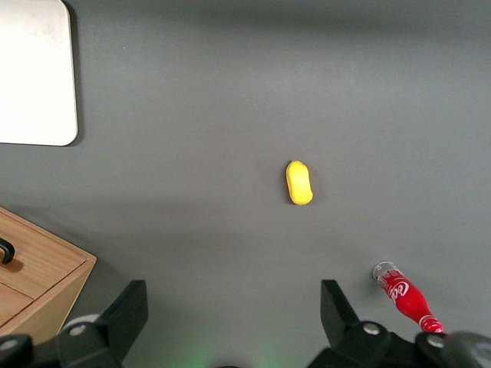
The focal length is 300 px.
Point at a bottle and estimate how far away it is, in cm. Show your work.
Pixel: (405, 298)
Endpoints: (398, 310), (419, 289)
Size in the image = √((419 - 398)² + (310 - 289)²) = 30 px
True size ≈ 5.3 cm
Distance = focal length · true size / size in the image = 300 · 5.3 / 30 = 53.0 cm
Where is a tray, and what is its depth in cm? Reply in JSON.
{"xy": [34, 73], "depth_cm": 54.9}
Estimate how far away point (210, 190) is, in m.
0.599
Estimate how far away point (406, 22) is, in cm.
53.5
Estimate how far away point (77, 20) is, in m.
0.531
